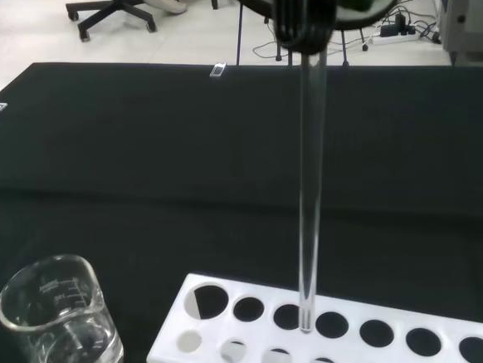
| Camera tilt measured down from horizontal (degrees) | 39 |
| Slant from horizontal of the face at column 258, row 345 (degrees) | 1 |
